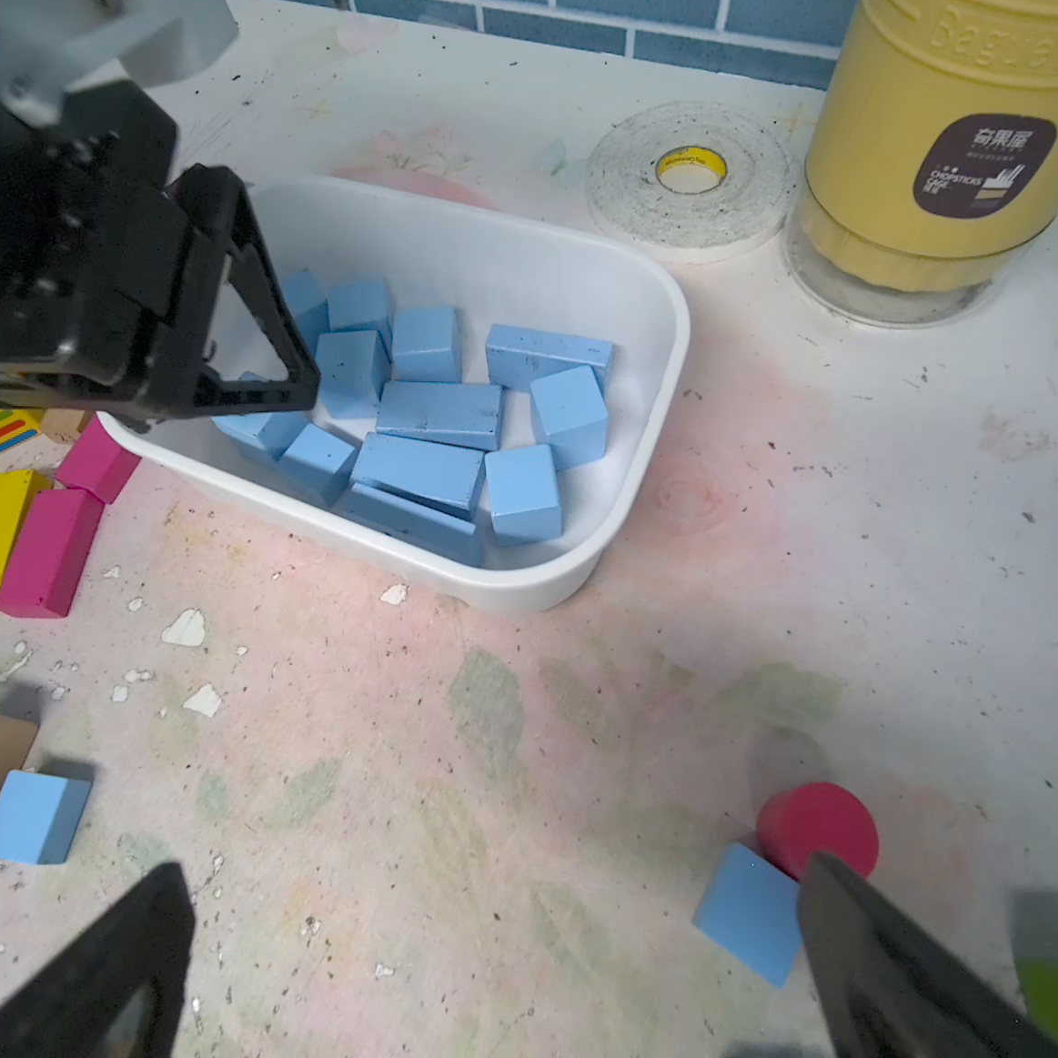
> What's the blue cube seen at [570, 418]'s width? In centimetres, please. Round it. Write numbers in words.
Three centimetres.
